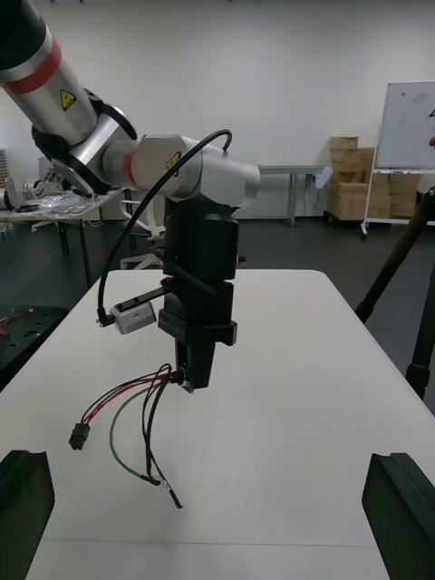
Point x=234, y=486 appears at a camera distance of 43.8 centimeters.
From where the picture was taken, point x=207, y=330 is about 38.9 centimeters away.
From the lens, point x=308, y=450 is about 48.9 centimeters away.
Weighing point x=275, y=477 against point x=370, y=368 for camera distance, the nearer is point x=275, y=477.
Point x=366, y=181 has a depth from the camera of 475.0 centimeters.
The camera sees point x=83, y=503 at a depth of 41.8 centimeters.
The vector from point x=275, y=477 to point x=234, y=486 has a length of 5.4 centimeters.
